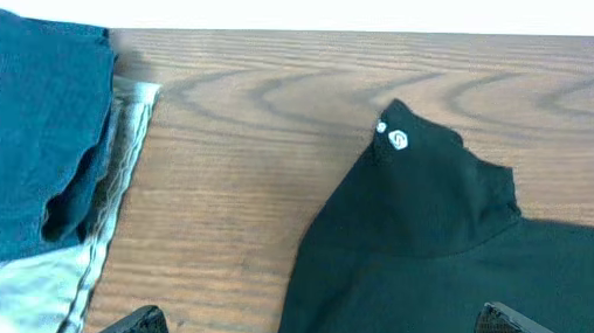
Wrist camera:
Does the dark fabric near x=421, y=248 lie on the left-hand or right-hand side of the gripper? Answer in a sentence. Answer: The dark fabric near x=421, y=248 lies to the gripper's right.
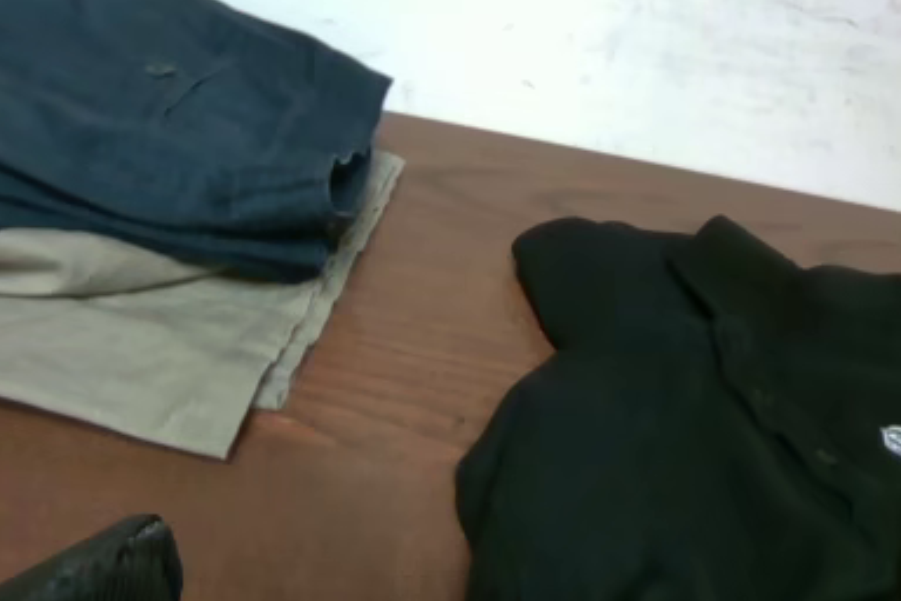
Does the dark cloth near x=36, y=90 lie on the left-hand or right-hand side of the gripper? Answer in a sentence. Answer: The dark cloth near x=36, y=90 lies to the gripper's left.
